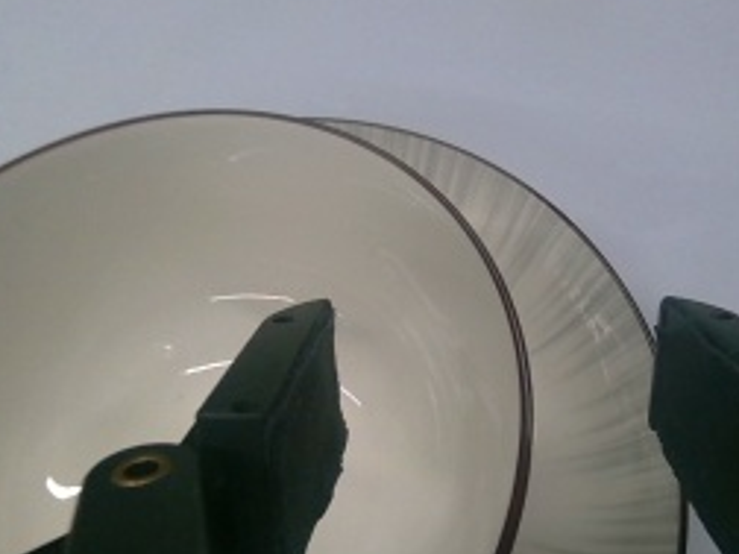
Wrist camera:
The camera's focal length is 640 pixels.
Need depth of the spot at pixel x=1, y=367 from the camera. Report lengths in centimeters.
approx. 16.7 cm

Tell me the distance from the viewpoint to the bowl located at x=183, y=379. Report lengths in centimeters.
approx. 18.2 cm

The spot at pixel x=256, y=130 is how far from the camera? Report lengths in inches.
approx. 6.4 in

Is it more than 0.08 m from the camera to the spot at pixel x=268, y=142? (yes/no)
yes

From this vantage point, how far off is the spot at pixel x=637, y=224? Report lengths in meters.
approx. 0.185 m

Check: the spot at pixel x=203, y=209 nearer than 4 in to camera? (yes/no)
no

